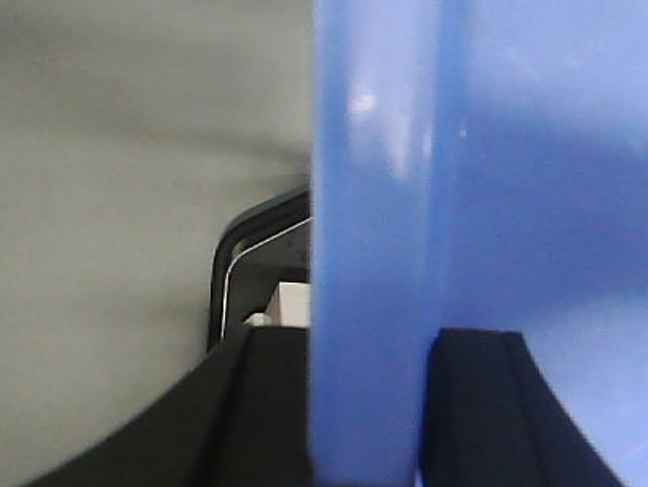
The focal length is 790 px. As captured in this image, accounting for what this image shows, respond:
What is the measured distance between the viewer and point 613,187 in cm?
11.8

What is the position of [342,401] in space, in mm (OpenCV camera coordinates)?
(2, 19, 96)

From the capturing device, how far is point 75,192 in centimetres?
92.3

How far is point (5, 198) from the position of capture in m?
0.922

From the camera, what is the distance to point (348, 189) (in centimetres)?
9.5

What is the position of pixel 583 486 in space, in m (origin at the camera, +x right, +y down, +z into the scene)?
(0.026, 0.024, 0.078)

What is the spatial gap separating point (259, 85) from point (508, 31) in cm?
86.4

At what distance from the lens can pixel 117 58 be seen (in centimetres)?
91.9

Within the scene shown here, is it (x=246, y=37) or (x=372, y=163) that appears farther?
(x=246, y=37)

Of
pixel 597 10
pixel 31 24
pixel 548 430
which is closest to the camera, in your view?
pixel 548 430

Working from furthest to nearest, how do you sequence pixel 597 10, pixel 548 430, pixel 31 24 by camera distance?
pixel 31 24, pixel 597 10, pixel 548 430

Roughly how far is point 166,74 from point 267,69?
118 millimetres

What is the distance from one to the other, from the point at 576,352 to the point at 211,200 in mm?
878

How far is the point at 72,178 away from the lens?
92.3 centimetres

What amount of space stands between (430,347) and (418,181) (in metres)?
0.024

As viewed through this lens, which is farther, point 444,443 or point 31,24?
point 31,24

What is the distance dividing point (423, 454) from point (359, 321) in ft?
0.062

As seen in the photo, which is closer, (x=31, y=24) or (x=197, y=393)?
(x=197, y=393)

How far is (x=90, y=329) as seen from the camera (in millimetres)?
945

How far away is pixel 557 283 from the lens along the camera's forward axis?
0.401 ft

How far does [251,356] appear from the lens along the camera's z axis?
0.100 metres

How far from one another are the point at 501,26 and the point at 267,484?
0.071 meters

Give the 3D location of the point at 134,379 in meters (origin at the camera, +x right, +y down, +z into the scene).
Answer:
(-0.228, 0.164, 0.980)
